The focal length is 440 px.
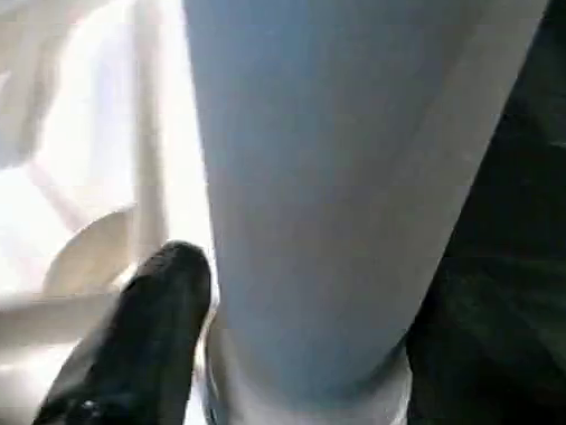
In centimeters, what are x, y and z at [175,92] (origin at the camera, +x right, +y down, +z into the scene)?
(-7.3, -8.1, 29.4)

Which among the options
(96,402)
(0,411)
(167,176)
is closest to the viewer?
(96,402)

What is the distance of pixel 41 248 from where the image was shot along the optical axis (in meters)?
0.213

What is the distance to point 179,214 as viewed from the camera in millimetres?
216

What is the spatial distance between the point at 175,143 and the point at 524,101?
25.0 centimetres

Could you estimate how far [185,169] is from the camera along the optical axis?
23.9 cm

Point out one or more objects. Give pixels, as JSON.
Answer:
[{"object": "bluish leg", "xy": [351, 164]}]

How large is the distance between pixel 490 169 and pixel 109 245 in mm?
223

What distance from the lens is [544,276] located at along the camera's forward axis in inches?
8.58

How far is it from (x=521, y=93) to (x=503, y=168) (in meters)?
0.095

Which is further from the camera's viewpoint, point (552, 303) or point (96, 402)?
point (552, 303)

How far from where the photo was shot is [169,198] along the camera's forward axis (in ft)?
0.735

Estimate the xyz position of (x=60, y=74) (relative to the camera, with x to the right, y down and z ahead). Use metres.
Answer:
(-0.167, -0.104, 0.324)

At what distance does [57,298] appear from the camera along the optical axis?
18.9cm

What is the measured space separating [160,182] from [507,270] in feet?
0.595

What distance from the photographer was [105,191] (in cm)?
23.6

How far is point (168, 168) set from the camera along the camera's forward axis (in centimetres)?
24.1

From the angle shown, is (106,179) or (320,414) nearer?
(320,414)
